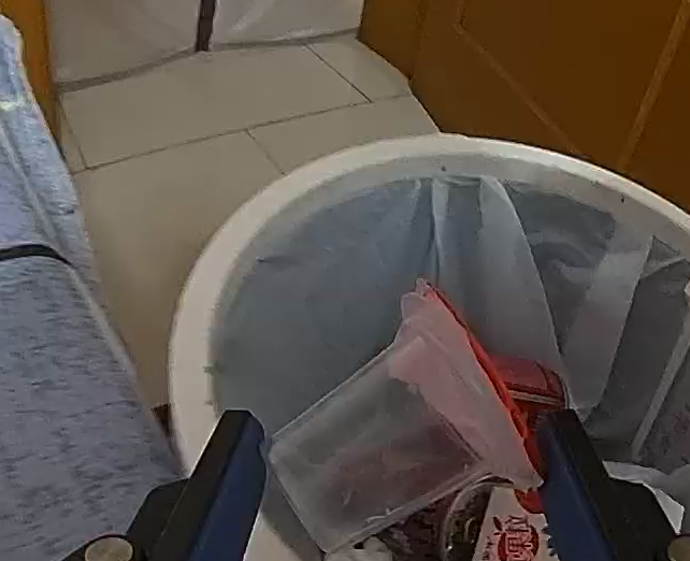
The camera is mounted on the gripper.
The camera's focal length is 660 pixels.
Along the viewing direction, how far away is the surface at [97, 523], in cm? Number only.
15
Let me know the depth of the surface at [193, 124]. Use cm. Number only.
120
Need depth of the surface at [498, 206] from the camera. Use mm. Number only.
303
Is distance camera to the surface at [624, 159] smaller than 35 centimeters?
No
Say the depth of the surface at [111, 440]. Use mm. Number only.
173
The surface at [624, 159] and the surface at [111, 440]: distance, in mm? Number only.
766
